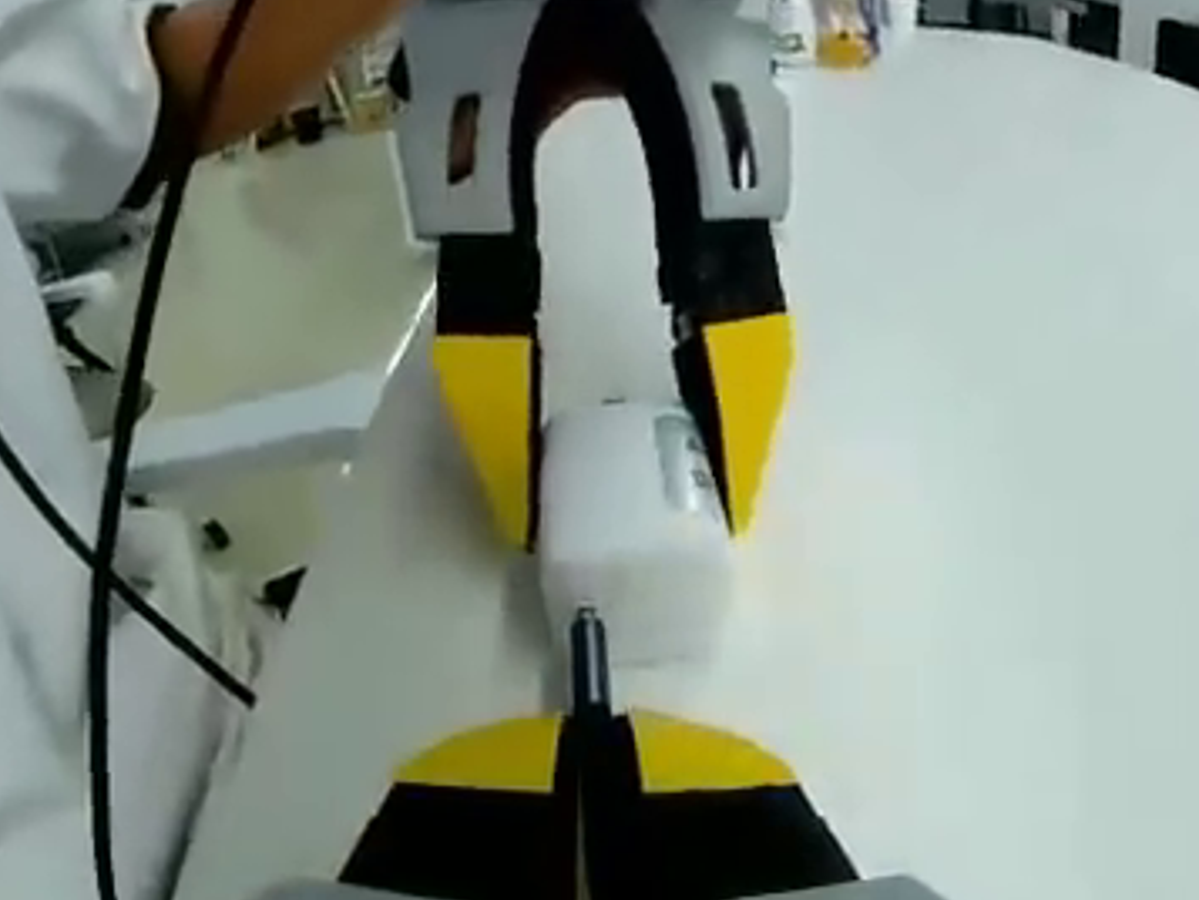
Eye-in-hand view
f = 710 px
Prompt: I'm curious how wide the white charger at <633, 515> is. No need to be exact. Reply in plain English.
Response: The real-world width of the white charger at <633, 515> is close to 4 centimeters.

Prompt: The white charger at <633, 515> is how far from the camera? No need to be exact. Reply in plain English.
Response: The distance from the camera to the white charger at <633, 515> is 13 centimeters.

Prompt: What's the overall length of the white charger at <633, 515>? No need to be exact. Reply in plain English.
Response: The real-world length of the white charger at <633, 515> comes to approximately 6 centimeters.

